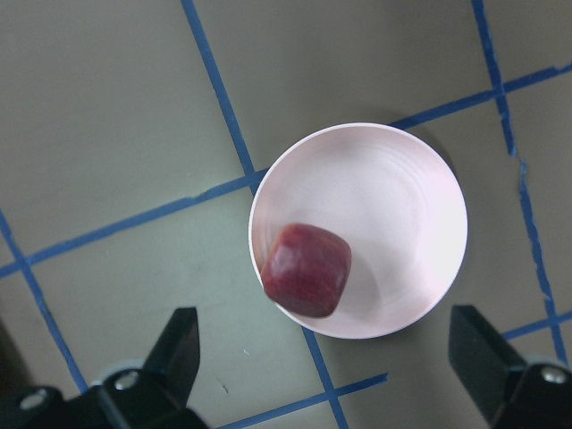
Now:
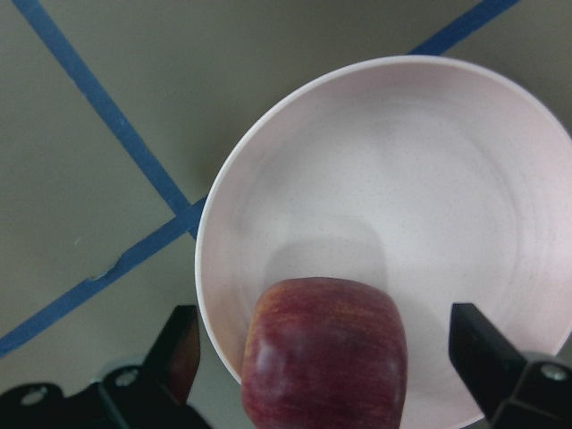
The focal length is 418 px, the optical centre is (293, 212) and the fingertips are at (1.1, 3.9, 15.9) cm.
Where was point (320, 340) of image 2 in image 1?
[309, 249]
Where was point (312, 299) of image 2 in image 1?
[309, 231]
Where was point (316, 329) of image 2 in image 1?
[309, 243]
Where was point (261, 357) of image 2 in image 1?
[279, 251]
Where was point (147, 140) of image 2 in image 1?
[242, 131]
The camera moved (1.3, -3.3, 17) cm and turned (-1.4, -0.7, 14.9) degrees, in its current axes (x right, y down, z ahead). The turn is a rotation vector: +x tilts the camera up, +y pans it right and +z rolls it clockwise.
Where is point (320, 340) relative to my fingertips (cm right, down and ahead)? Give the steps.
In image 1: (309, 249)
Lens distortion: small
With the camera's turn undone = (309, 249) rotated by (1.4, 0.7, -14.9) degrees = (322, 233)
Disparity in y = 233 - 340 = -107 px
Pixels from centre = 233 - 212 = 21 px
Depth = (focal length * move down - pixels from centre * move ahead) / disparity = (418 * (-3.3) - 21 * 17) / (-107) = (-1379.4 - 357) / (-107) = -1736.4 / (-107) = 16.2 cm
Right of the camera = (x - centre x) * depth / focal length = (320 - 293) * 16.2 / 418 = 1.0 cm
Down from the camera = (y - centre y) * depth / focal length = (340 - 212) * 16.2 / 418 = 5.0 cm
Offset = (right, down, depth) - fingertips = (1.0, 5.0, 16.2) - (1.1, 3.9, 15.9) = (-0.1, 1.1, 0.3) cm
Is that point where the fingertips would close? maybe
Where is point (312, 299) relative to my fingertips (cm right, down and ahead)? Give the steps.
In image 1: (309, 231)
Lens distortion: small
With the camera's turn undone = (309, 231) rotated by (1.4, 0.7, -14.9) degrees = (317, 215)
Disparity in y = 215 - 299 = -84 px
Pixels from centre = 215 - 212 = 3 px
Depth = (focal length * move down - pixels from centre * move ahead) / disparity = (418 * (-3.3) - 3 * 17) / (-84) = (-1379.4 - 51) / (-84) = -1430.4 / (-84) = 17.0 cm
Right of the camera = (x - centre x) * depth / focal length = (312 - 293) * 17.0 / 418 = 0.8 cm
Down from the camera = (y - centre y) * depth / focal length = (299 - 212) * 17.0 / 418 = 3.5 cm
Offset = (right, down, depth) - fingertips = (0.8, 3.5, 17.0) - (1.1, 3.9, 15.9) = (-0.3, -0.4, 1.1) cm
Is that point where the fingertips would close? maybe
